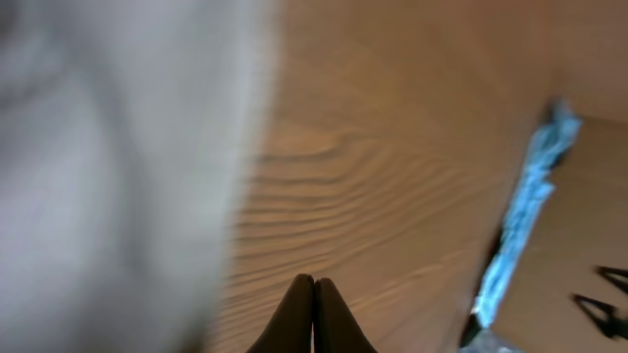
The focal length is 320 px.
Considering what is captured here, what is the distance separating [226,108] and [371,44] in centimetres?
9.1

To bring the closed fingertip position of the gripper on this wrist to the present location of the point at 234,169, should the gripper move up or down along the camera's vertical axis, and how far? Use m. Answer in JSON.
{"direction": "up", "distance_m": 0.037}

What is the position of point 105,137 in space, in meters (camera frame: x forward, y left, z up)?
(0.087, 0.058, 0.011)

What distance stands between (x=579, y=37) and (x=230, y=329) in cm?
65.2

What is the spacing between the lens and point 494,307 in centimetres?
84.0

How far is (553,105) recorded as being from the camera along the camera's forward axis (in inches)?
30.04

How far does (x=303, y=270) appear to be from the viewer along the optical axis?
184 millimetres

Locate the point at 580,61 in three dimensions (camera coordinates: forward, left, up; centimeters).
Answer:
(58.7, -49.4, 21.6)

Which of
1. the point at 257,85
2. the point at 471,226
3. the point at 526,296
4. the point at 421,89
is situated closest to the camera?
the point at 257,85

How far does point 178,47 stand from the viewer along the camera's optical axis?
3.69 inches

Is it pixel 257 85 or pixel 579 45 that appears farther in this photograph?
pixel 579 45

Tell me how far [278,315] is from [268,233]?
0.276 ft

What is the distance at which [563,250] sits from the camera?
82.1cm

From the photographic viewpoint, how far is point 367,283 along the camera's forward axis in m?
0.263

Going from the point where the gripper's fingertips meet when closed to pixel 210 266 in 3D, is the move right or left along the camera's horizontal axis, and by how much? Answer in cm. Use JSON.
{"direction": "left", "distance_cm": 4.2}

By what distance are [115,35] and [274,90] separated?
5.7 cm

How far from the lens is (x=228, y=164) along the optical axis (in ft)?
0.395

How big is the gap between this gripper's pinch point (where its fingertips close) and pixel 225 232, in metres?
0.051

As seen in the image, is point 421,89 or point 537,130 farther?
point 537,130

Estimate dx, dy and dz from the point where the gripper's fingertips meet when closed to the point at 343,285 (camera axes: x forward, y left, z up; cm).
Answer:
(13.5, -2.2, -4.5)

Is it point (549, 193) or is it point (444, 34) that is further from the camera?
point (549, 193)

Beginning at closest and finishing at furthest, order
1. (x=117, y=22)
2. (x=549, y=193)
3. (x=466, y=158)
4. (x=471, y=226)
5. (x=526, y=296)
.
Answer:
(x=117, y=22) < (x=466, y=158) < (x=471, y=226) < (x=526, y=296) < (x=549, y=193)

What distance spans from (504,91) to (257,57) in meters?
0.397

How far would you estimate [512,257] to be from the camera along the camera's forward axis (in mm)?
848

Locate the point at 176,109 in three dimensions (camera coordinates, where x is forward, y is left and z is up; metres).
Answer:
(0.099, 0.043, 0.021)

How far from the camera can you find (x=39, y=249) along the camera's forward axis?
8.4cm

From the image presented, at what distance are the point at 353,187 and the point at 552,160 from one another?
2.644 feet
